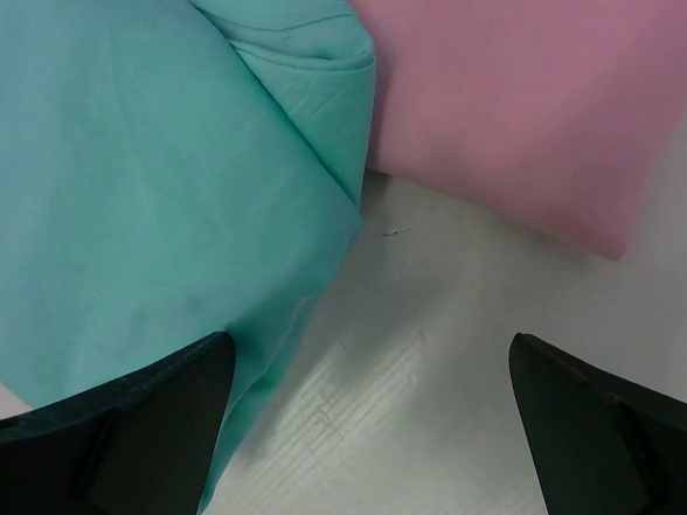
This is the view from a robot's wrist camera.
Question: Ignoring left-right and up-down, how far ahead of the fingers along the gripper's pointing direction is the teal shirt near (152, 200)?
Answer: 4.7 cm along the approach axis.

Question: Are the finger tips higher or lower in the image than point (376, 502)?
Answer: The finger tips are higher in the image.

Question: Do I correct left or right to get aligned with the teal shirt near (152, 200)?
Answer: The answer is left.

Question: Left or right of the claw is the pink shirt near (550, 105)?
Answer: Right, no doubt.

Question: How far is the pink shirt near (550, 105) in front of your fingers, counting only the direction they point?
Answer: Roughly 7.5 cm ahead of the tips.

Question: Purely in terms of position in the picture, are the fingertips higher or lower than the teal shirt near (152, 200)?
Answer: In the picture, the fingertips appear lower than the teal shirt near (152, 200).

